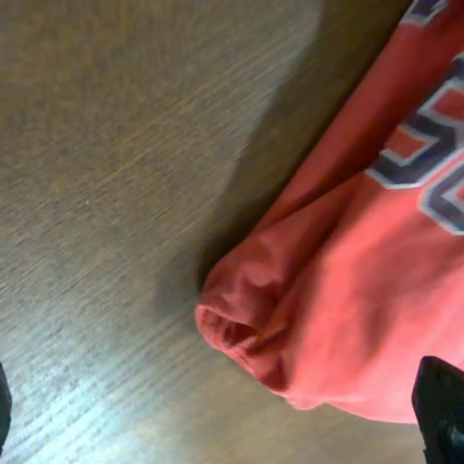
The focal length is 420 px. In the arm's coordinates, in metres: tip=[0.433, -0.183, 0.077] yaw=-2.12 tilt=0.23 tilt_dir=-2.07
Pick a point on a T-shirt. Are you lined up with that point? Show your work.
T-shirt: pixel (433, 246)
Spot straight below the gripper: (166, 228)
Offset right in the picture ≈ 0.092 m
Offset up in the picture ≈ 0.003 m
Picture right, in the arm's axes = (cos(yaw), sin(yaw)) = (cos(-2.12), sin(-2.12)) = (-0.522, -0.853)
Picture up, in the arm's axes = (-sin(yaw), cos(yaw)) = (0.853, -0.522)
Move = offset right × picture right + offset up × picture up = 0.092 × (-0.522, -0.853) + 0.003 × (0.853, -0.522) = (-0.045, -0.080) m
New position = tip + move = (0.433, -0.183) + (-0.045, -0.080) = (0.388, -0.263) m
Distance to move = √((-0.045)² + (-0.080)²) = 0.092 m
Lined up (within 0.02 m)? 0.092 ≥ 0.02, so no
